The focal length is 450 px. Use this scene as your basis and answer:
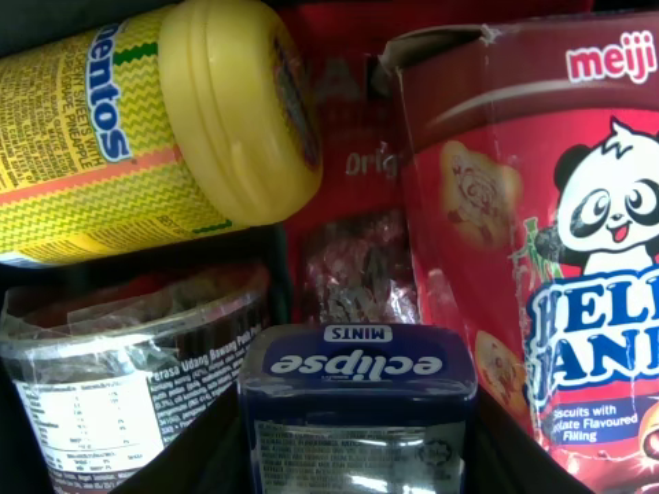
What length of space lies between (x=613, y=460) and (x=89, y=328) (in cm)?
12.9

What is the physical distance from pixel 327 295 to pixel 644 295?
0.284ft

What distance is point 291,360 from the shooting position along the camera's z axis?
78 mm

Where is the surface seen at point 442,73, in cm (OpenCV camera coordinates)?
(2.2, -3.4, 8.6)

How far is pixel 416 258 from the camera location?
12.5cm

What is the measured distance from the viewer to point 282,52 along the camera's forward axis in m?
0.105

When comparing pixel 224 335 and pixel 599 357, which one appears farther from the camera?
pixel 224 335

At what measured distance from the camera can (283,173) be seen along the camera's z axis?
10.2 cm

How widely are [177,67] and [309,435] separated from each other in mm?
74

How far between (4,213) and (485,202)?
10.9cm

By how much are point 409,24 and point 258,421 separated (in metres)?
0.112

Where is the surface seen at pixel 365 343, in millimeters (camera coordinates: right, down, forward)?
(7, 18, 82)

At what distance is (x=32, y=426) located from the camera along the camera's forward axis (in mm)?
119

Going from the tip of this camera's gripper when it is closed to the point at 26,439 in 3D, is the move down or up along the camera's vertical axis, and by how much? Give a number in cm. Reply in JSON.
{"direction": "down", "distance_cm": 2.1}

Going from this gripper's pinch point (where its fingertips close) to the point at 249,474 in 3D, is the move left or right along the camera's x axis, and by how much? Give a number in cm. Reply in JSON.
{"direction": "left", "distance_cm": 1.8}

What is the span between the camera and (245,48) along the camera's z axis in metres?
0.093

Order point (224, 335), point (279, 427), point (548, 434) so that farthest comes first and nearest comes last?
point (224, 335), point (548, 434), point (279, 427)

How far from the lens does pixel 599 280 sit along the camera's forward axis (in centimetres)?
9.3

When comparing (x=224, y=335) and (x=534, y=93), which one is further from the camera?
(x=224, y=335)

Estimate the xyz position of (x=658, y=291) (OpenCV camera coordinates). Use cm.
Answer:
(7.3, 1.0, 9.5)

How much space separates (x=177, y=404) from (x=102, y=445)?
0.82 inches

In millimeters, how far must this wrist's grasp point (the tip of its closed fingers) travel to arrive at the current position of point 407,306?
50

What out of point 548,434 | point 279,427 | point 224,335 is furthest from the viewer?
point 224,335

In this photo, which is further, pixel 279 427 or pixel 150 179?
pixel 150 179

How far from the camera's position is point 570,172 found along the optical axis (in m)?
0.085

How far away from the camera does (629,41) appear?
0.084m

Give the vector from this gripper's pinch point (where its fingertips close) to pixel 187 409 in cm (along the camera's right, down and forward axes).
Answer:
(-4.0, 0.8, 1.9)
